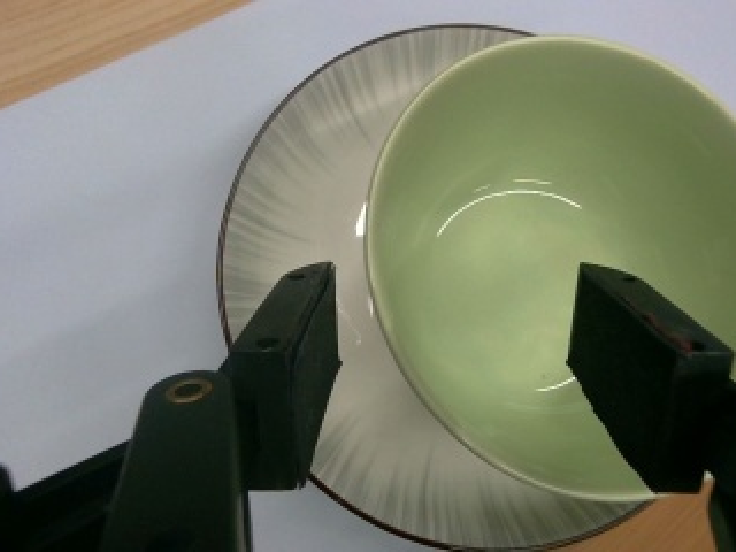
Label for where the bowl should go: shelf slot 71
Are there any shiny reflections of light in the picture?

Yes, bright curved reflections show on the glossy inside of the green bowl.

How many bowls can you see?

There is one bowl.

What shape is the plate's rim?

Round

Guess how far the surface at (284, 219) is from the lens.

approx. 240 millimetres

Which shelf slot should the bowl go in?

Shelf slot 71

